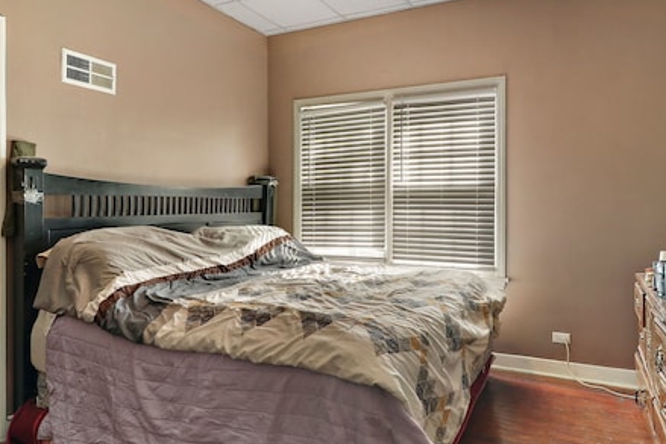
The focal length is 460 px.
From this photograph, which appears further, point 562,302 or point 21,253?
point 562,302

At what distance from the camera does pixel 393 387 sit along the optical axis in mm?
1393

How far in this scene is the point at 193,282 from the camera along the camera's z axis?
2576 millimetres

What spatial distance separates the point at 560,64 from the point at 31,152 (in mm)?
3322

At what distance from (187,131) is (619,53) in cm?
313

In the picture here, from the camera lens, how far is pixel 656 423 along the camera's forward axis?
6.44 feet

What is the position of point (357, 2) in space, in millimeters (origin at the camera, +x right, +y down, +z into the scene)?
(200, -1712, 3552)

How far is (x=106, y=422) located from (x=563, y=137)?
10.3 ft

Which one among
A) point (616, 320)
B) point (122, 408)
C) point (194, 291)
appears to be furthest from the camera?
point (616, 320)

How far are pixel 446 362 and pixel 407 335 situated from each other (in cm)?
26

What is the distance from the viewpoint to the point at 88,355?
213 cm

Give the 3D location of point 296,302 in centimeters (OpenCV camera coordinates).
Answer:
(-15, 34, 200)

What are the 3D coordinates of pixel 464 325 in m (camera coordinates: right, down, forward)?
(0.61, 0.47, 2.07)

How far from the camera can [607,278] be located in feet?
9.79

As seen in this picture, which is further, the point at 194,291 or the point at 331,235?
the point at 331,235

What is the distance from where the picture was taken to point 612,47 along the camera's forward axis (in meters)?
2.94

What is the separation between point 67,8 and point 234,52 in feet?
4.59

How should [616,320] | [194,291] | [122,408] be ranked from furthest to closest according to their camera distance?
[616,320] > [194,291] > [122,408]

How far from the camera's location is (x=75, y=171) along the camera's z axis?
9.44 feet

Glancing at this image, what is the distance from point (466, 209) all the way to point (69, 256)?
2.58 metres

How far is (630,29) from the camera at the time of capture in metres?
2.88

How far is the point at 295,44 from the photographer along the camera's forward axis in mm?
4218

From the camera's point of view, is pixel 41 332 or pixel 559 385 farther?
pixel 559 385
